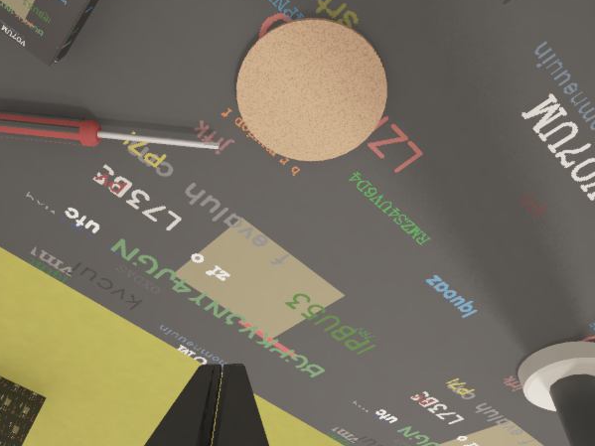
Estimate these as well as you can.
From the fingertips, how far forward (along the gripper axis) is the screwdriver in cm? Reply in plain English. 19.5 cm from the fingertips.
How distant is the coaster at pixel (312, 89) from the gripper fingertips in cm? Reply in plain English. 19.9 cm in a straight line.
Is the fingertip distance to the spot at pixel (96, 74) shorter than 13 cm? nope
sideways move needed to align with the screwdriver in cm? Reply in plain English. Roughly 12.7 cm left.
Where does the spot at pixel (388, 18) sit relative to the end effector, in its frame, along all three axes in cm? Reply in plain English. Move the gripper 8.1 cm right, 9.3 cm up and 17.9 cm forward.
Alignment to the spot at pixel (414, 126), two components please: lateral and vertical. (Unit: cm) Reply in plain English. Move 10.8 cm right and 2.6 cm up.
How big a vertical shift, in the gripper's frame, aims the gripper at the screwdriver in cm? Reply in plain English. Roughly 2.2 cm up.
